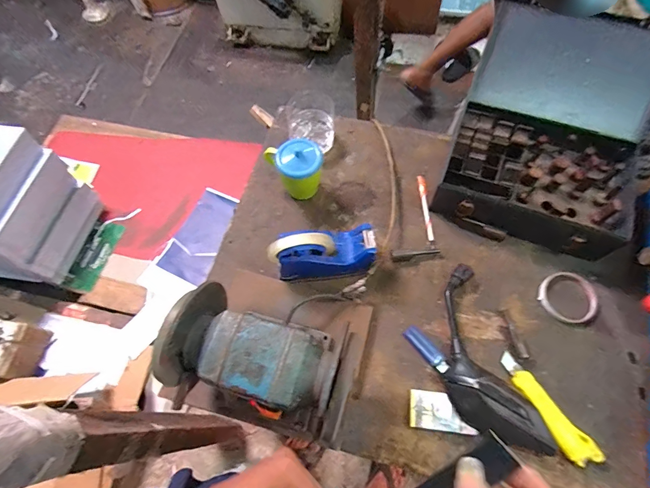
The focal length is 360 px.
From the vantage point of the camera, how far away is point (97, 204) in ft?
4.58

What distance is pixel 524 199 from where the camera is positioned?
2.012ft

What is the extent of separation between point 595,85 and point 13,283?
1887mm

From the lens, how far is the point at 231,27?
6.145ft

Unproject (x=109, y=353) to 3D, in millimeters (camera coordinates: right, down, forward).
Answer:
(-746, 379, 1225)

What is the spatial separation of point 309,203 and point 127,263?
101.2 centimetres

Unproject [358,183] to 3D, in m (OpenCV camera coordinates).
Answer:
(0.065, -0.115, 0.690)

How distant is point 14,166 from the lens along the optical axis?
3.354 feet

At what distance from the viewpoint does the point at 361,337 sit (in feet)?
1.80

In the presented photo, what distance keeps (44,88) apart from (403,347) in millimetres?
2174

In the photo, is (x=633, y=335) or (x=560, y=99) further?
(x=560, y=99)

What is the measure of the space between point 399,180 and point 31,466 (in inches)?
25.68

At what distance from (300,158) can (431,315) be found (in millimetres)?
332

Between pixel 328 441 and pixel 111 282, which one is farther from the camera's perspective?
pixel 111 282

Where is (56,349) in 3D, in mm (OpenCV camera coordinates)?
(-915, 360, 1207)

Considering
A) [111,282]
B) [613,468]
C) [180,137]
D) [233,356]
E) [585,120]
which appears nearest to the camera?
[233,356]

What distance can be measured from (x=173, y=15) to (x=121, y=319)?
5.586 feet

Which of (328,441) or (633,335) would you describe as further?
(633,335)

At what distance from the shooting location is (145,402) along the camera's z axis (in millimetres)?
1121

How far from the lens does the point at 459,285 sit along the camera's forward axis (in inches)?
22.85

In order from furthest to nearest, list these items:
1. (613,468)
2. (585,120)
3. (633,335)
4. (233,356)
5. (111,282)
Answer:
(111,282) → (585,120) → (633,335) → (613,468) → (233,356)

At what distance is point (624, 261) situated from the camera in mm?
590

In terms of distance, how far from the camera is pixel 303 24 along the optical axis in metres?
1.79
